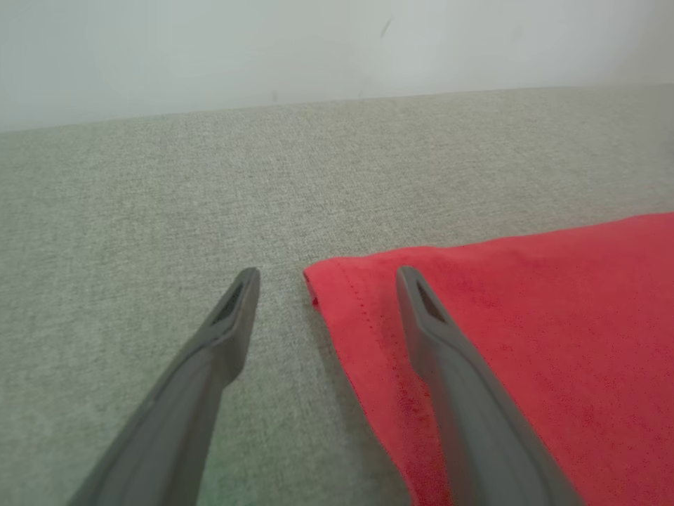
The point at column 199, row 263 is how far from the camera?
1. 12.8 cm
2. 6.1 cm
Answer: 1. 12.8 cm
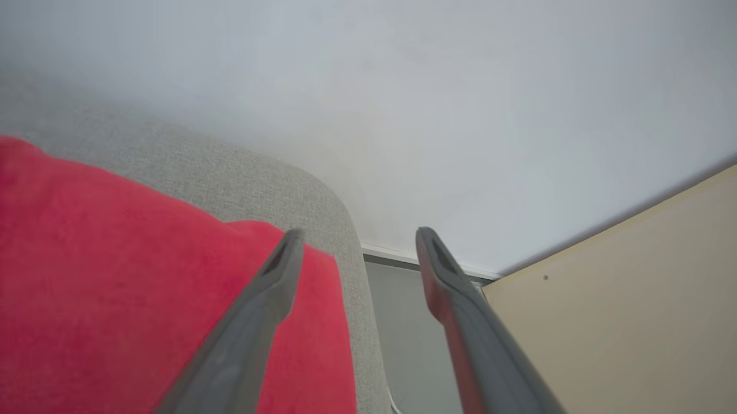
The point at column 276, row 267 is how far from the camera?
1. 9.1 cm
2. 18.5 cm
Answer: 1. 9.1 cm
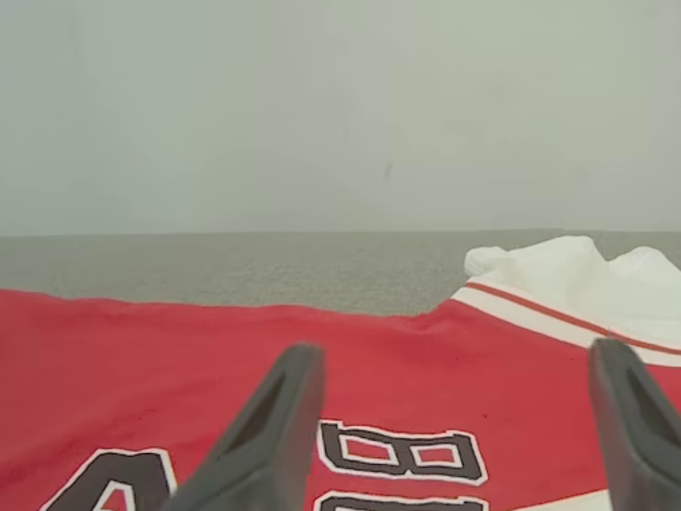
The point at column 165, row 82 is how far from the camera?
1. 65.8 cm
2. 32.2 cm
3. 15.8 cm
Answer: 1. 65.8 cm
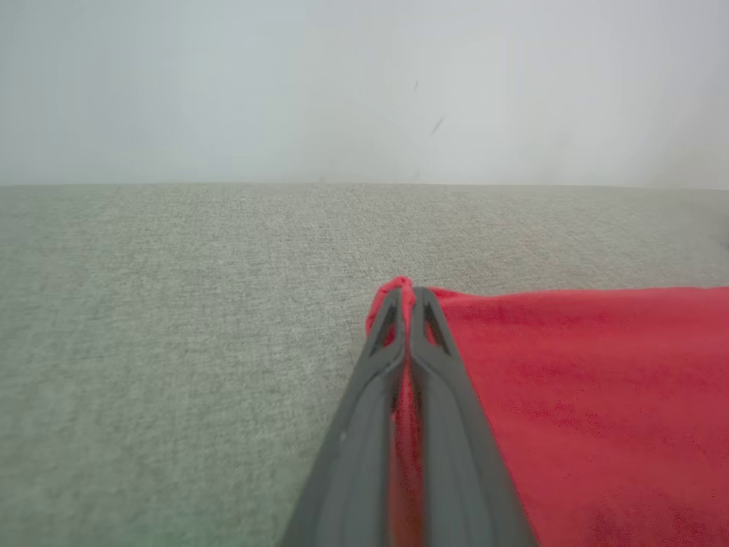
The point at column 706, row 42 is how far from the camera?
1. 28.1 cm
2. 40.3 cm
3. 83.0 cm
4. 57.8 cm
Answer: 2. 40.3 cm
